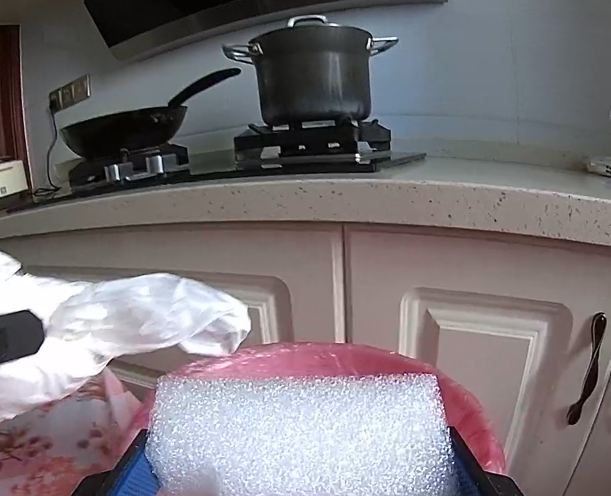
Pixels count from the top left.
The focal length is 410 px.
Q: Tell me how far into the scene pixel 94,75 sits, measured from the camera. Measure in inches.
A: about 48.1 inches
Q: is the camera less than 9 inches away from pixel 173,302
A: yes
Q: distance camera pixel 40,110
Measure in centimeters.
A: about 138.2 centimeters
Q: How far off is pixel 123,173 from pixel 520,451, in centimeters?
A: about 71.0 centimeters
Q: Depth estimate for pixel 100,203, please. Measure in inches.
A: about 19.8 inches
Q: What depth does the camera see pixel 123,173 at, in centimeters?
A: about 64.6 centimeters
